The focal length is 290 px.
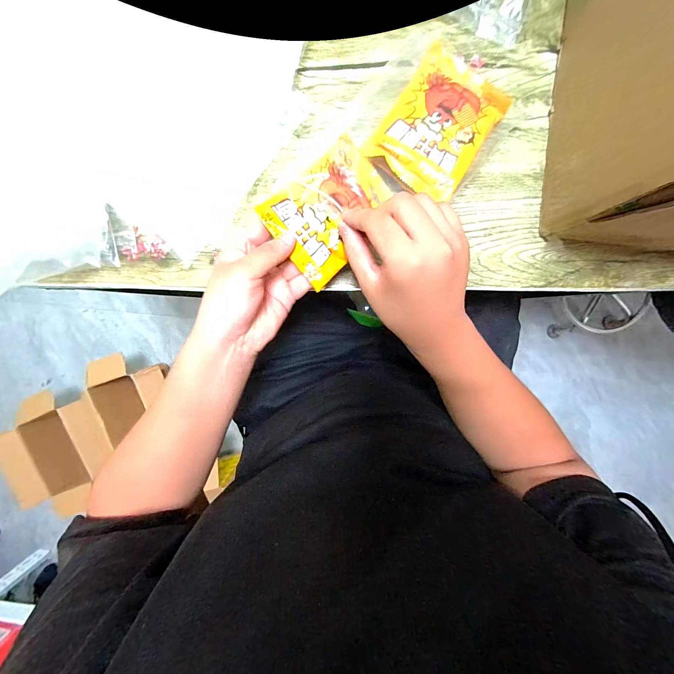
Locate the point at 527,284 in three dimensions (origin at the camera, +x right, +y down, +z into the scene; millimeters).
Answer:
(202, -56, 313)

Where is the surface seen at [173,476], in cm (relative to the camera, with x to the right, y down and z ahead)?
(-15.9, 13.6, 28.7)

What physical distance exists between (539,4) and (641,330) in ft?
3.933

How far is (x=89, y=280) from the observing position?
337 mm

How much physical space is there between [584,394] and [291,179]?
1260 mm

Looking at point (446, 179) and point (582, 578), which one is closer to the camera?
point (582, 578)

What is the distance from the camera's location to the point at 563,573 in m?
0.215

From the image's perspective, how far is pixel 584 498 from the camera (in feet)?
0.818

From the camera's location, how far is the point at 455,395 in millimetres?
283

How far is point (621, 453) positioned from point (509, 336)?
1.076m

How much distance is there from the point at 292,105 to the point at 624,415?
4.722 ft

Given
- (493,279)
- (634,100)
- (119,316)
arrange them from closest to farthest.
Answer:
(634,100) → (493,279) → (119,316)

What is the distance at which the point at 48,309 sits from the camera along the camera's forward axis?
107.7 centimetres

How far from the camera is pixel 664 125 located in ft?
0.601

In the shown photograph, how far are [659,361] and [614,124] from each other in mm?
1340

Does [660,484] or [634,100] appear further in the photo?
[660,484]

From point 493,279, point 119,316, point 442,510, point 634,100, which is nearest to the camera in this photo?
point 634,100

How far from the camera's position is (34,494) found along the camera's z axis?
1015mm

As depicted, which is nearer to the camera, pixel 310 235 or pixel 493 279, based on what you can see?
pixel 310 235

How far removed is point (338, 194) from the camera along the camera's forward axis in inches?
10.29

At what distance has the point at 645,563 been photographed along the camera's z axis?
0.656ft

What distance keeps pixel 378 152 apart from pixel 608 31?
0.191 m

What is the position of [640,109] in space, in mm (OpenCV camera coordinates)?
(206, -155, 200)
